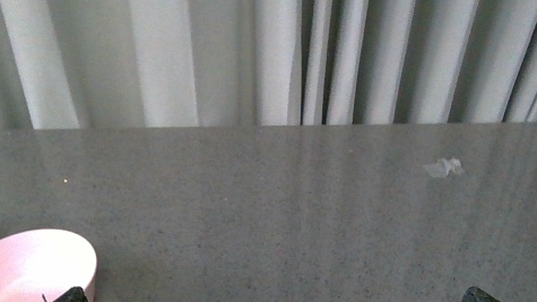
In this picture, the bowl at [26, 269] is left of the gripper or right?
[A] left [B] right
A
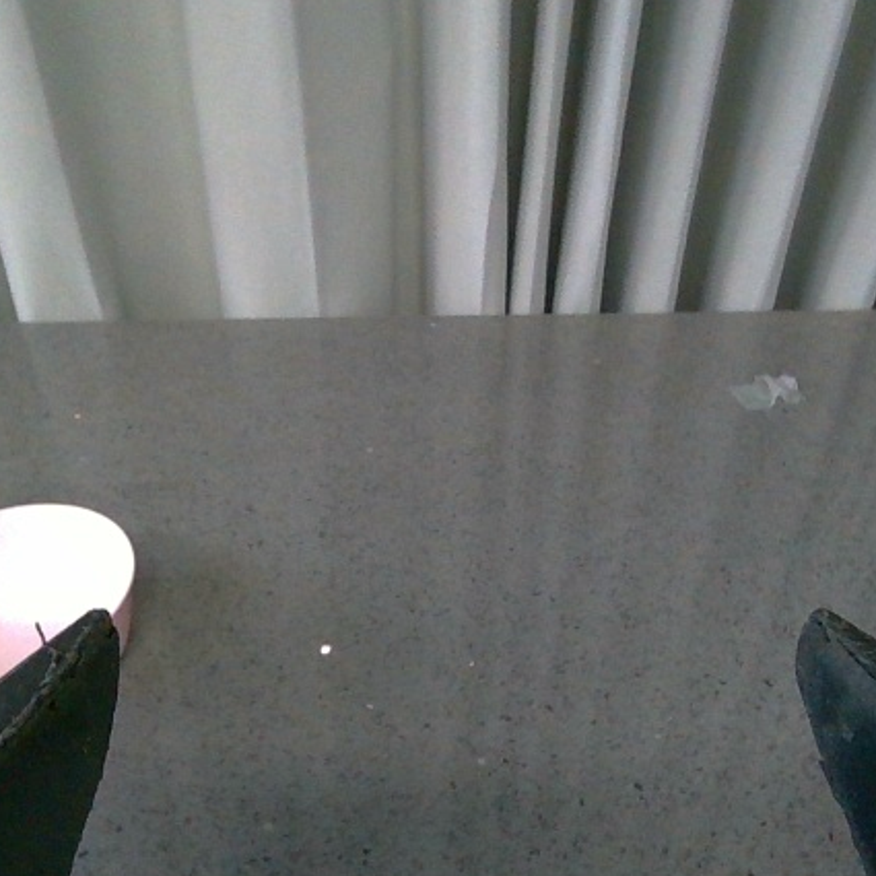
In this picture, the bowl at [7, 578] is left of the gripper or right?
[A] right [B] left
B
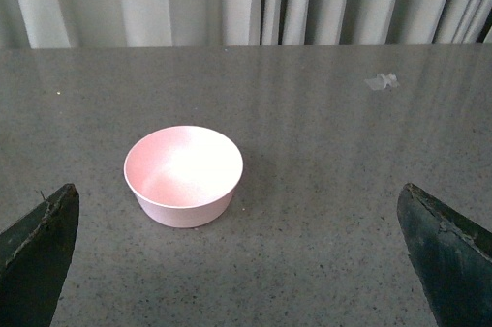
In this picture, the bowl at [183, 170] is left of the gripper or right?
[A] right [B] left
B
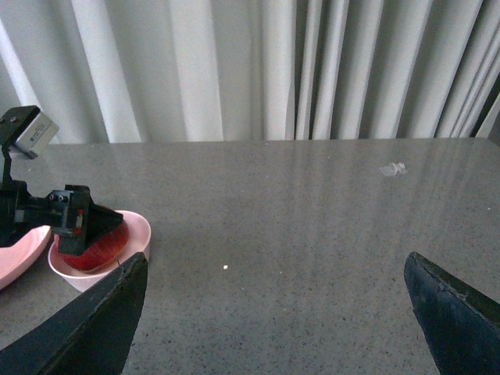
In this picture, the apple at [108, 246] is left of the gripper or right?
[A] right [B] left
B
